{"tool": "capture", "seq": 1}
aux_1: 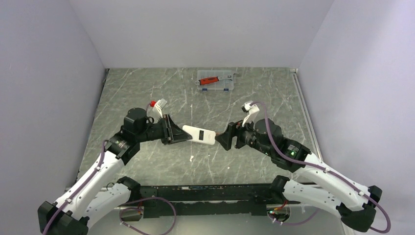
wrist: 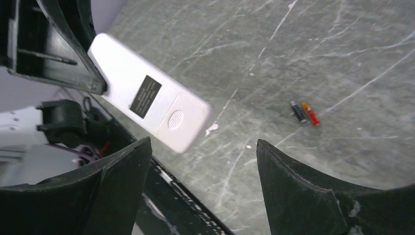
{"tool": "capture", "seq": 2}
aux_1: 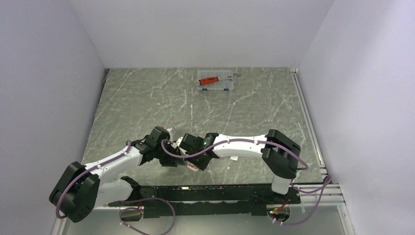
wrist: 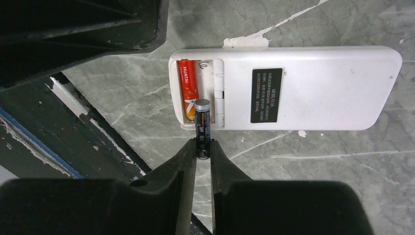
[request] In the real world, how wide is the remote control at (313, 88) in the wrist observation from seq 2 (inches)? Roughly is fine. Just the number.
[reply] 2
